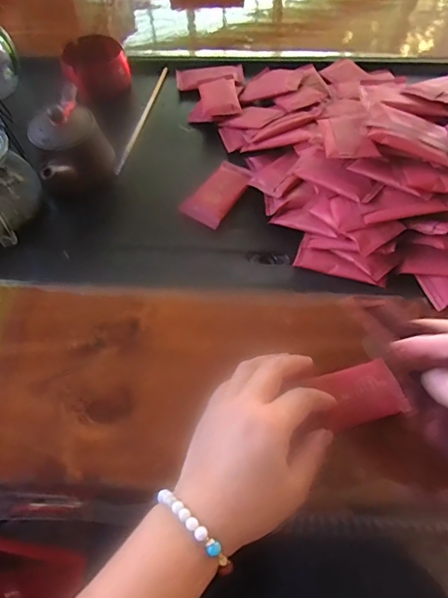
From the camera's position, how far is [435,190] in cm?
40.5

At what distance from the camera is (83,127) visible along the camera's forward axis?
18.99 inches

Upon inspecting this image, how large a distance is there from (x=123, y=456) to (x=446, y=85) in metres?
0.46

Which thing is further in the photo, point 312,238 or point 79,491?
point 312,238

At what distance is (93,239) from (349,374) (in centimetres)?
31.0

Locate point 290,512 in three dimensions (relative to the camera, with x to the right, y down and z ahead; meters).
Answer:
(0.044, 0.141, 0.293)

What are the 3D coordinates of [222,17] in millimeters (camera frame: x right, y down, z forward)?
(-3, -413, 653)

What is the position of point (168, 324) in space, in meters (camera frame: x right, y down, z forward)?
(-0.051, 0.023, 0.412)

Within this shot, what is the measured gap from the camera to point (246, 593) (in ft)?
1.45

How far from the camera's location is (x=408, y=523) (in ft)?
1.15

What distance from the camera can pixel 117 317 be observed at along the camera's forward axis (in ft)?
1.38

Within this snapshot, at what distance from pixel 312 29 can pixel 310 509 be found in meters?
0.66

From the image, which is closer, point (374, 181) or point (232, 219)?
point (374, 181)

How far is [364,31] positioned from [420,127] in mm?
362

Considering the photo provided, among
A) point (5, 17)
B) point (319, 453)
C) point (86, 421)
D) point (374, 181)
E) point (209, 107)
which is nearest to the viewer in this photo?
point (319, 453)

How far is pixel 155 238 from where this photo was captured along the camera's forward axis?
48.8 cm

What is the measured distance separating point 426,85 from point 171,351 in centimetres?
35.6

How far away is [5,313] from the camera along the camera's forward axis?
42.6 centimetres

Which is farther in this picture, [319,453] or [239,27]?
[239,27]

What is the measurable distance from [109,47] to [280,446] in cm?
56.3

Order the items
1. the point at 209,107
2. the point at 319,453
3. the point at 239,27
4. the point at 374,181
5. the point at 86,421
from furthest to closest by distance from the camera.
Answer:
the point at 239,27 → the point at 209,107 → the point at 374,181 → the point at 86,421 → the point at 319,453

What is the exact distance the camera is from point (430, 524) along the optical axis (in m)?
0.35

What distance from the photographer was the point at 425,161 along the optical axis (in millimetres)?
402
